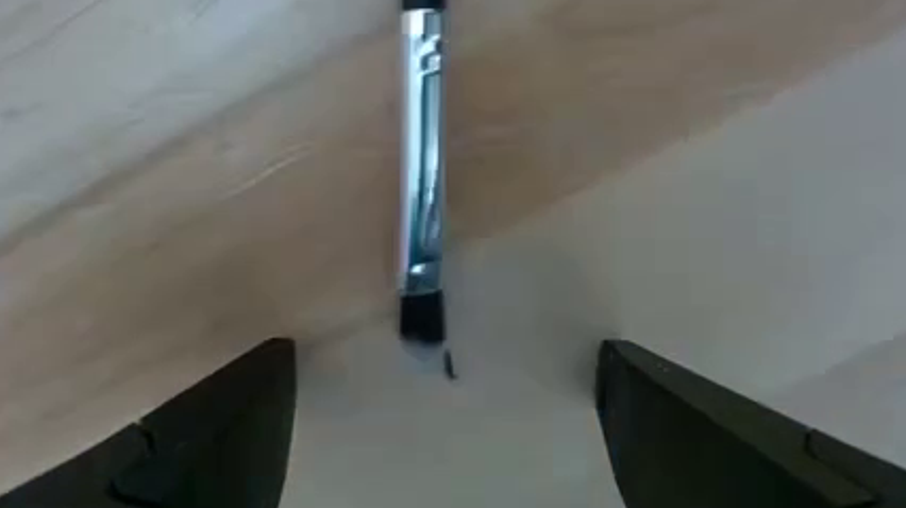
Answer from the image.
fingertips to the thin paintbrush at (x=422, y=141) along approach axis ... 0.7 cm
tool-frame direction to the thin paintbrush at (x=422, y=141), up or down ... up
